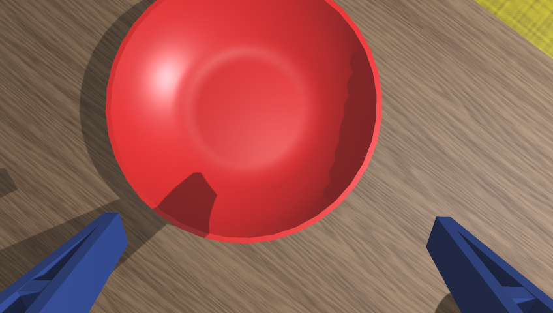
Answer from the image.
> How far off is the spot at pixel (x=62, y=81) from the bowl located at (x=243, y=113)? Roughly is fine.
The distance is about 13 centimetres.
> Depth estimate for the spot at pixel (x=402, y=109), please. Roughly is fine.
20 centimetres or so.
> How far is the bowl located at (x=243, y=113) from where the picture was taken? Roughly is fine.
20 centimetres, roughly.
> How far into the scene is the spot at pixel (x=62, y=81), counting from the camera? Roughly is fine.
The spot at pixel (x=62, y=81) sits about 21 centimetres away.
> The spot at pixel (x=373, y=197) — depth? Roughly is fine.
Approximately 20 centimetres.
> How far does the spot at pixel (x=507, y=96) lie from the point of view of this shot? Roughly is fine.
Roughly 20 centimetres.
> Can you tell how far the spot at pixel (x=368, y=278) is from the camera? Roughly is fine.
Around 20 centimetres.
